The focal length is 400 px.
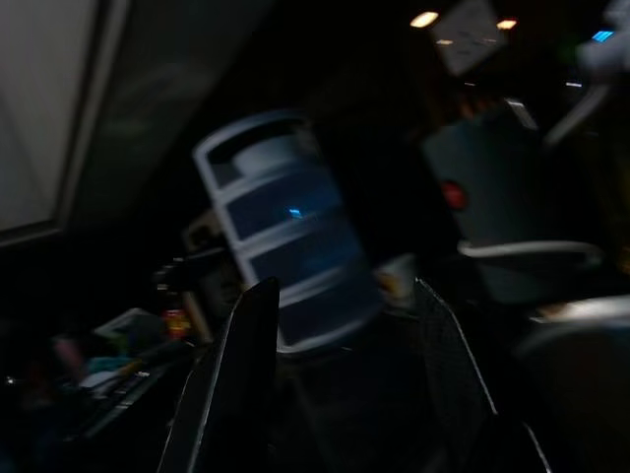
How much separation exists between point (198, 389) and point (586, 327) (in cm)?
46.8

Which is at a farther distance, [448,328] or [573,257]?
[573,257]

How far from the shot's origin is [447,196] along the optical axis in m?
0.50

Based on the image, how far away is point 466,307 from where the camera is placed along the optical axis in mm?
87

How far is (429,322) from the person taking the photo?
9.7 cm

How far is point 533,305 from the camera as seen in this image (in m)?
0.47

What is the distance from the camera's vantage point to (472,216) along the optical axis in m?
0.48

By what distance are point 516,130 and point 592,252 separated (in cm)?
16.5

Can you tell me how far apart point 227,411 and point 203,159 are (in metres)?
0.72

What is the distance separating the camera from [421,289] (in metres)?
0.10

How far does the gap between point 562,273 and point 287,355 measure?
1.372 feet

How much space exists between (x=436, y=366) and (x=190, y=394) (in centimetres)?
5.5

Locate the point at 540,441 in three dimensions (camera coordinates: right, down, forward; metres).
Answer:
(0.035, 0.033, 0.060)

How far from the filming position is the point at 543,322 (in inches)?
17.65

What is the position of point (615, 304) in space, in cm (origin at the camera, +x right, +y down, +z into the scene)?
(31.3, 7.9, 40.8)

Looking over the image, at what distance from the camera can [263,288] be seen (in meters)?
0.10

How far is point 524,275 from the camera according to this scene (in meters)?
0.48

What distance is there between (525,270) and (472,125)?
184mm

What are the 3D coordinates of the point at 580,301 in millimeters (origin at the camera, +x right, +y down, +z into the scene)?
(296, 82, 437)
